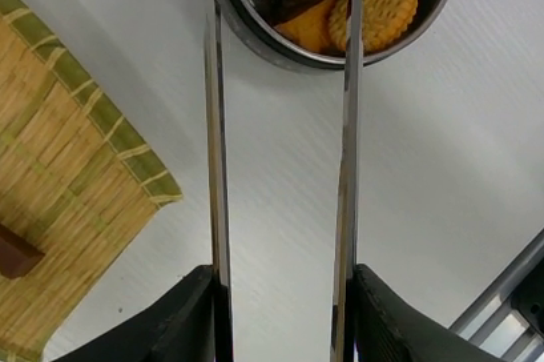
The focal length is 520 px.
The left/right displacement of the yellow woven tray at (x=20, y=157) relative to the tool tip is 13.8 cm to the left.
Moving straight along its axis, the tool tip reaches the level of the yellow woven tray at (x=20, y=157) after 11.4 cm.
